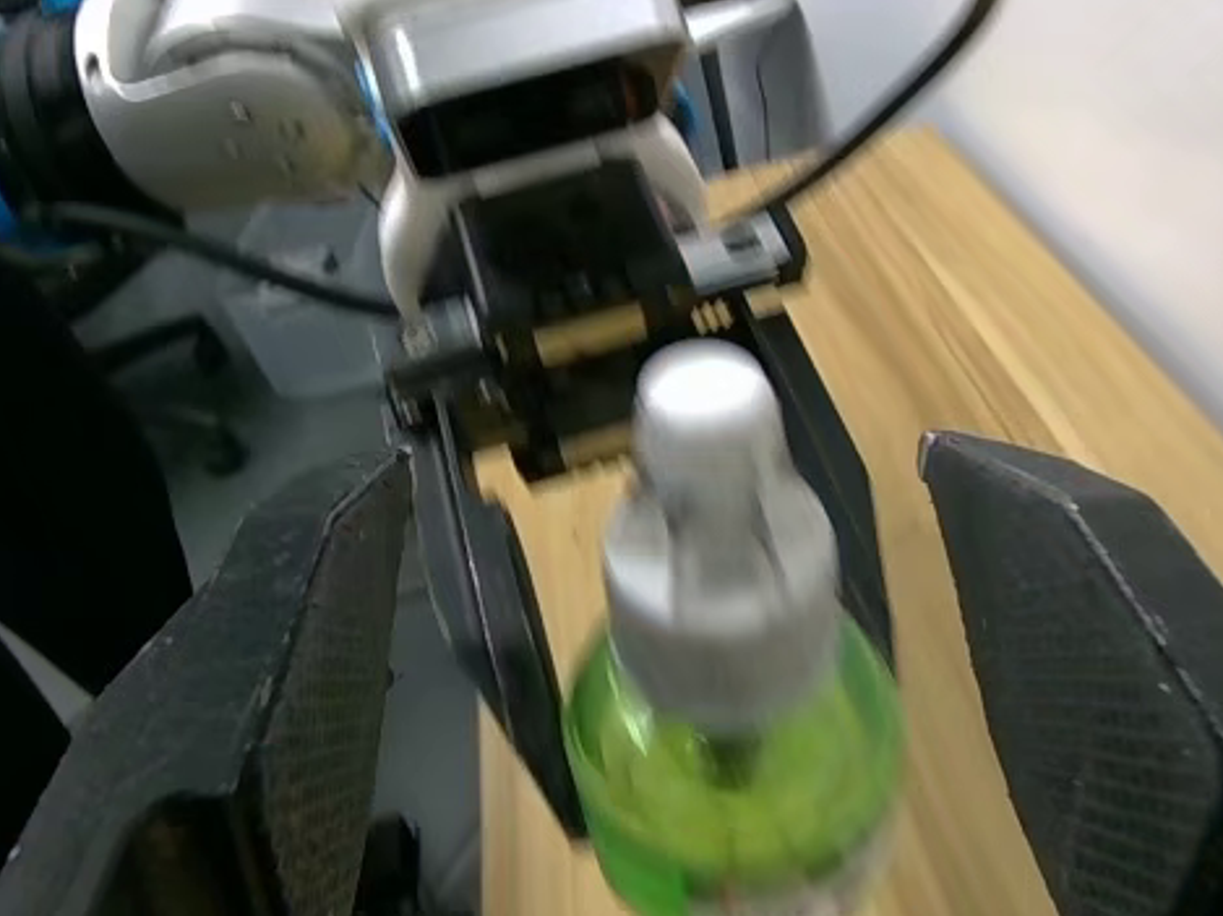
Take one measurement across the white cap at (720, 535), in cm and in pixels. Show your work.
True size: about 2.4 cm
Edges: (606, 545), (829, 527)
Apparent size = sqrt((829 - 606)^2 + (545 - 527)^2) = 224 px
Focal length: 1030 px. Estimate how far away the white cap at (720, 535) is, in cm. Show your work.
Depth = focal length * true size / apparent size = 1030 * 2.4 / 224 = 11.0 cm
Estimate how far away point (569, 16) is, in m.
0.14
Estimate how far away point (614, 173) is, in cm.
17.8
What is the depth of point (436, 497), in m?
0.17
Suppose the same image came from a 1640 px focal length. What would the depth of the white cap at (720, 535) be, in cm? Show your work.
Depth = focal length * true size / apparent size = 1640 * 2.4 / 224 = 17.6 cm
